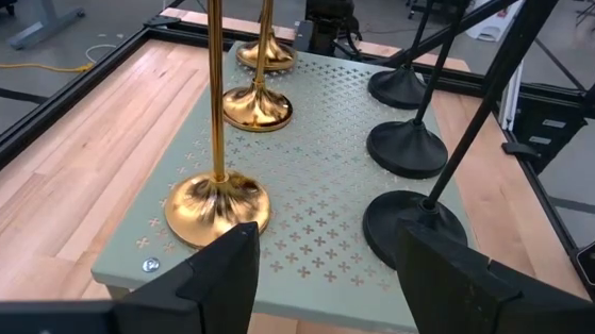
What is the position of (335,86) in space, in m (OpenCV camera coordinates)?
(0.042, -0.087, 0.376)

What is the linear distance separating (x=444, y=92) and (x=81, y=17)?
2.906 m

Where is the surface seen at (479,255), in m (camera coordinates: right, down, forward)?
(0.041, 0.020, 0.077)

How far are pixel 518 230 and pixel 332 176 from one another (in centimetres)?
33.8

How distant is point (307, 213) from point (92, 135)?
0.396 meters

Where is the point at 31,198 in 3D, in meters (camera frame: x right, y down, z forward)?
(-0.310, 0.037, 0.397)

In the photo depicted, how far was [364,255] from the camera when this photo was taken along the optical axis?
0.220 meters

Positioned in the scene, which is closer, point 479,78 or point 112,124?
point 112,124

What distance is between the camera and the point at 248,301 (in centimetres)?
9.0

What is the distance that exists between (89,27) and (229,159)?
2893 millimetres

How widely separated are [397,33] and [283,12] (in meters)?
1.062

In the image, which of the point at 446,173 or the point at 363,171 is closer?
the point at 446,173

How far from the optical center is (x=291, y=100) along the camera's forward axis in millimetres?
344

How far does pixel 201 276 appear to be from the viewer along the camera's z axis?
6.8 cm

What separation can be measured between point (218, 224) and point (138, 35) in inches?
24.94

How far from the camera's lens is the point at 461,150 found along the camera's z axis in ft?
0.619

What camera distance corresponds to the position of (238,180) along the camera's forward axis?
0.239m

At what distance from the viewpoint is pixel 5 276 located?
0.328m

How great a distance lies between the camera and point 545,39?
11.320 feet

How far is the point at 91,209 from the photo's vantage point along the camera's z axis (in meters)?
0.397

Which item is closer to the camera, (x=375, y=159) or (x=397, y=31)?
(x=375, y=159)

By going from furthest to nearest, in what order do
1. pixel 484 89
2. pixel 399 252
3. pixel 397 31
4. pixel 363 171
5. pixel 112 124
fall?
pixel 397 31 → pixel 484 89 → pixel 112 124 → pixel 363 171 → pixel 399 252

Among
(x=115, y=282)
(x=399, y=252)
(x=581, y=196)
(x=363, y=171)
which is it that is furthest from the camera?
(x=581, y=196)
